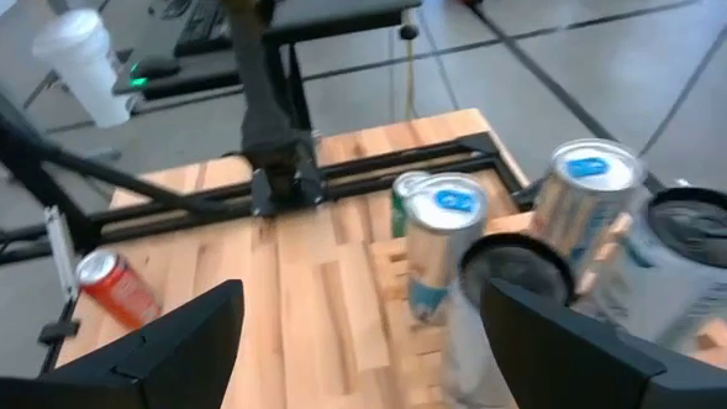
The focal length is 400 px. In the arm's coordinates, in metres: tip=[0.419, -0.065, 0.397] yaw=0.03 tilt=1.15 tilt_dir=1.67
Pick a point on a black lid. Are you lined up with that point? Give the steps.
Black lid: pixel (686, 209)
Going straight down, the gripper lands: below the picture
Offset right in the picture ≈ 0.167 m
Offset up in the picture ≈ 0.088 m
Picture right, in the arm's axes = (cos(yaw), sin(yaw)) = (cos(0.03), sin(0.03)) = (1.000, 0.030)
Picture up, in the arm's axes = (-sin(yaw), cos(yaw)) = (-0.030, 1.000)
Move = offset right · picture right + offset up · picture up = 0.167 · (1.000, 0.030) + 0.088 · (-0.030, 1.000) = (0.164, 0.093) m
Target = tip + move = (0.419, -0.065) + (0.164, 0.093) = (0.583, 0.028) m
Length of the move = √(0.164² + 0.093²) = 0.189 m
Lined up (within 0.02 m)? 0.189 ≥ 0.02, so no
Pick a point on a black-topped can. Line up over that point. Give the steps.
Black-topped can: pixel (659, 290)
Going straight down, the gripper lands: below the picture
Offset right in the picture ≈ 0.147 m
Offset up in the picture ≈ 0.057 m
Picture right, in the arm's axes = (cos(yaw), sin(yaw)) = (cos(0.03), sin(0.03)) = (1.000, 0.030)
Picture up, in the arm's axes = (-sin(yaw), cos(yaw)) = (-0.030, 1.000)
Move = offset right · picture right + offset up · picture up = 0.147 · (1.000, 0.030) + 0.057 · (-0.030, 1.000) = (0.145, 0.061) m
Target = tip + move = (0.419, -0.065) + (0.145, 0.061) = (0.564, -0.004) m
Length of the move = √(0.145² + 0.061²) = 0.157 m
Lined up already (within 0.02 m)? 0.157 ≥ 0.02, so no
